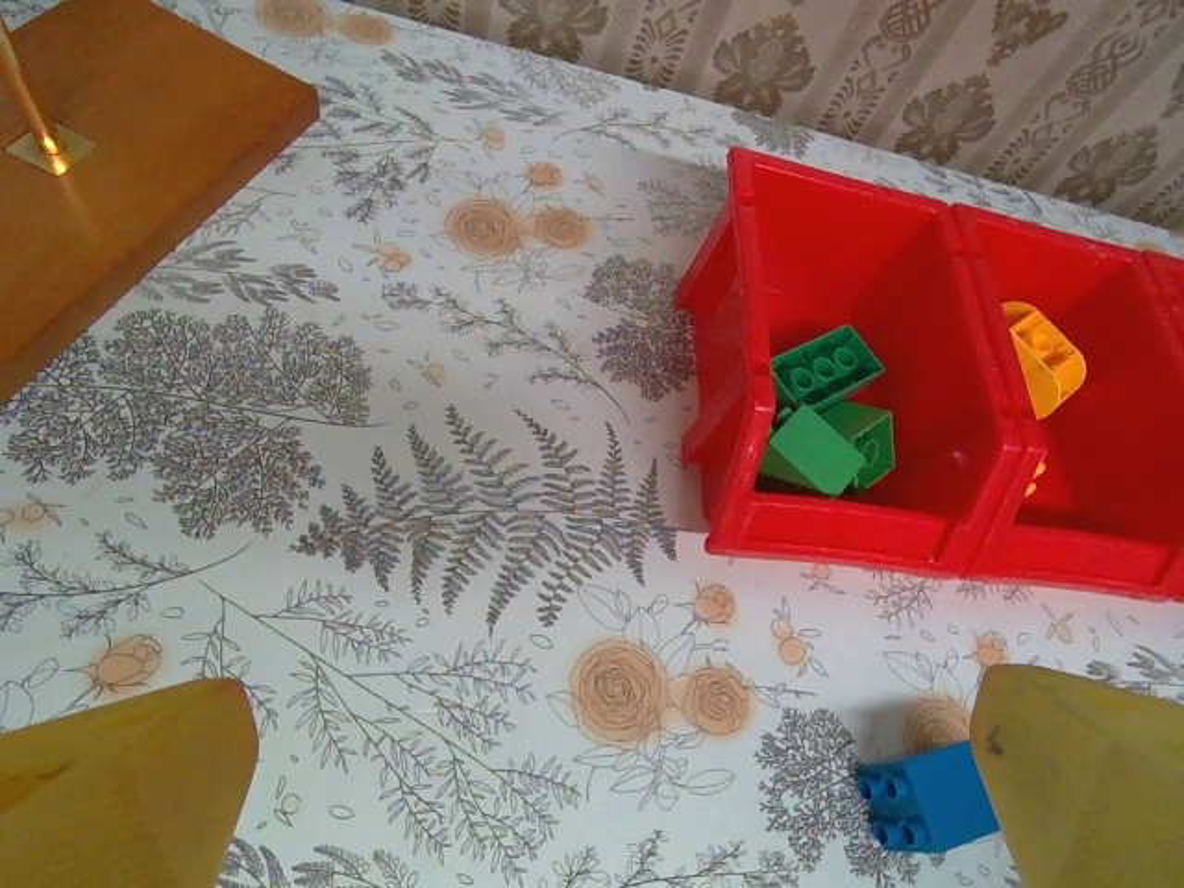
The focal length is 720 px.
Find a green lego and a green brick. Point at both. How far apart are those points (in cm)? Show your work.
Green lego: at (861, 424), depth ≈ 33.7 cm
Green brick: at (807, 454), depth ≈ 31.8 cm
Gap across the image ≈ 3.4 cm
Depth gap = 33.7 - 31.8 = 1.9 cm
Straight-line distance = sqrt(gap across the image^2 + depth gap^2) = sqrt(3.4^2 + 1.9^2) = 3.9 cm
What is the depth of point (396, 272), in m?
0.35
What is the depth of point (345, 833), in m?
0.24
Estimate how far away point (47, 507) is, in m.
0.26
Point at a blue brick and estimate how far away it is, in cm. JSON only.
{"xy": [931, 805], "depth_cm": 26.2}
